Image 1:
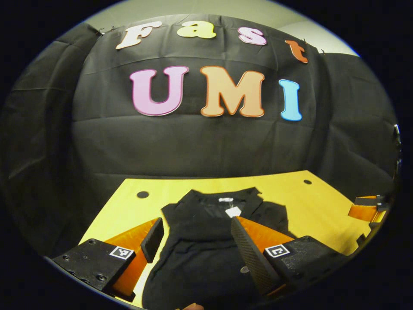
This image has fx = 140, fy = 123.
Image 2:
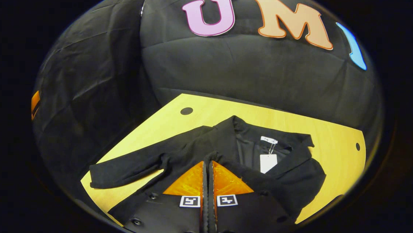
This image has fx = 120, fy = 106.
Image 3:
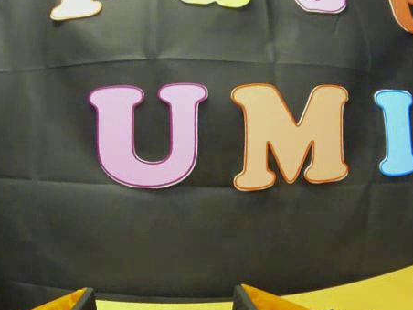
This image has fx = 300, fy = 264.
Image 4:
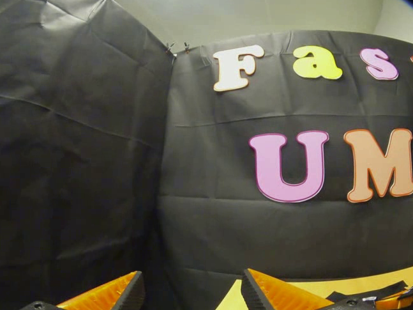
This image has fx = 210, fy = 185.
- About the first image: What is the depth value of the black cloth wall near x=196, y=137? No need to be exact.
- roughly 0.65 m
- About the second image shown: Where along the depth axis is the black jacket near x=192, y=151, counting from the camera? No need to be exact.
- roughly 0.29 m
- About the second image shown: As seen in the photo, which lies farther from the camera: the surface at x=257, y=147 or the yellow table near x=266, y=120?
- the yellow table near x=266, y=120
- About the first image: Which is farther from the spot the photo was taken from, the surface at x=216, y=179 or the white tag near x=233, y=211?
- the surface at x=216, y=179
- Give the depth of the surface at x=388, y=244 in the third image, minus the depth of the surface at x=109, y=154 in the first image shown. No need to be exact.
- 0.13 m
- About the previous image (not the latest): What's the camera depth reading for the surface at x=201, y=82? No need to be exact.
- roughly 0.72 m
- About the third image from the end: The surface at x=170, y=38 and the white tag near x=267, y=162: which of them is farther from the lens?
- the surface at x=170, y=38
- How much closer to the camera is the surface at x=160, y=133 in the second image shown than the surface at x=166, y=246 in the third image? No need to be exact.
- 0.29 m
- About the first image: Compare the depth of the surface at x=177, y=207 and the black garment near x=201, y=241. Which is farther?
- the surface at x=177, y=207
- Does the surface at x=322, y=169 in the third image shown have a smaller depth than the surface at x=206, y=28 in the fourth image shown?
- yes
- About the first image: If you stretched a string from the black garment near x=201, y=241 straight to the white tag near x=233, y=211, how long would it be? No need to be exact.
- roughly 0.17 m
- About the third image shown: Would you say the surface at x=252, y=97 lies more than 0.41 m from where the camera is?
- yes
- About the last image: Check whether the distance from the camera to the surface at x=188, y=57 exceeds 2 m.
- no
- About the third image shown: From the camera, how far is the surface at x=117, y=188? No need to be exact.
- roughly 0.69 m
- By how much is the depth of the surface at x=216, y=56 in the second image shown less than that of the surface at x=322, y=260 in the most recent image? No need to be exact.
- 0.08 m
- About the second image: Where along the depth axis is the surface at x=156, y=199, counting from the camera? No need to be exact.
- roughly 0.06 m
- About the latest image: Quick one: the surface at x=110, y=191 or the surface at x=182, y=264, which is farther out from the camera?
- the surface at x=182, y=264
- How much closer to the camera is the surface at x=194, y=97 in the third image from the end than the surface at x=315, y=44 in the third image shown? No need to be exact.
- 0.14 m
